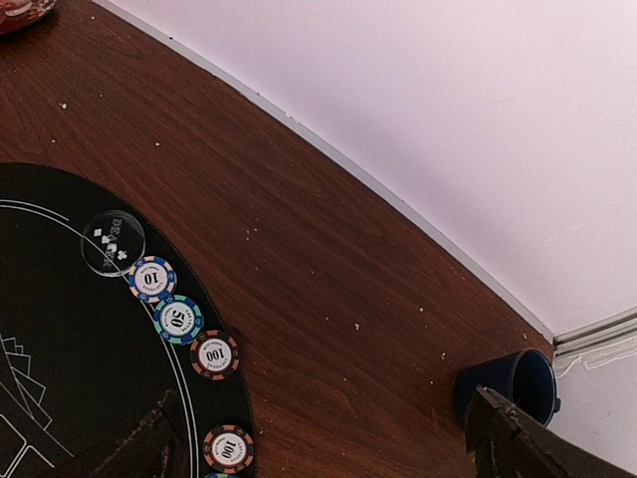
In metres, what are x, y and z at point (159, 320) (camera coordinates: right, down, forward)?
(-0.129, 0.066, 0.241)

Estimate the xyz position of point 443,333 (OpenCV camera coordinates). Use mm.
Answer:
(137, 110, 358)

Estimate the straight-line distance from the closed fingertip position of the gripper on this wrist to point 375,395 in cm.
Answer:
23.0

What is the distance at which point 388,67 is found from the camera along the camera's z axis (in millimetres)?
317

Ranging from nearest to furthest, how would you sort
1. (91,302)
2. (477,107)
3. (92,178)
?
(91,302)
(92,178)
(477,107)

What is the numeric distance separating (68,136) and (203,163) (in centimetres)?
16.1

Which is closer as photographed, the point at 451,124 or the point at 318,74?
the point at 451,124

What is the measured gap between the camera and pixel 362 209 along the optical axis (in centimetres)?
39.2

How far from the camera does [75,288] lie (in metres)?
0.23

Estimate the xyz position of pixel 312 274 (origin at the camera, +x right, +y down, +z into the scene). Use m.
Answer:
(-0.011, 0.037, 0.328)

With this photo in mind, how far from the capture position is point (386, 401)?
296 mm

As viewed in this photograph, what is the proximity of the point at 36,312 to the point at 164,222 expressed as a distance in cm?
14.6

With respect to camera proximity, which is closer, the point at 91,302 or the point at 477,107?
the point at 91,302

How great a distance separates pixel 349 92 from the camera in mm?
360

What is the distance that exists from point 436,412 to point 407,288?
0.14 metres

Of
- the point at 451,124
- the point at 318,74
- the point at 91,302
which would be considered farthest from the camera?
the point at 318,74

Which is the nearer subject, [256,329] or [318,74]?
[256,329]

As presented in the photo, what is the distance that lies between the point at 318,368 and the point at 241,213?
0.17m

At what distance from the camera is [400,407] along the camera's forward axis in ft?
0.98

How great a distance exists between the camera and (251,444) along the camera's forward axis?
0.22 metres

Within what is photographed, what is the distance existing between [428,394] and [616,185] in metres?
0.31

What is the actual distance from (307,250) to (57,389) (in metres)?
0.27

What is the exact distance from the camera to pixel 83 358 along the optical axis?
208mm

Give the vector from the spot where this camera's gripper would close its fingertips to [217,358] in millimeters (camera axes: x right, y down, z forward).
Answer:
(-85, 42, 153)

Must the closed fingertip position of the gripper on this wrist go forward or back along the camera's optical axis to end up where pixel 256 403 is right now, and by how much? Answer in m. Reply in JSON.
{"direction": "forward", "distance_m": 0.160}

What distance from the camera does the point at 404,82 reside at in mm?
321

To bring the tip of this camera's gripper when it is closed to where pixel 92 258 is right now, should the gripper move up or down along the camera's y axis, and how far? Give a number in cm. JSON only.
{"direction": "up", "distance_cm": 3.6}
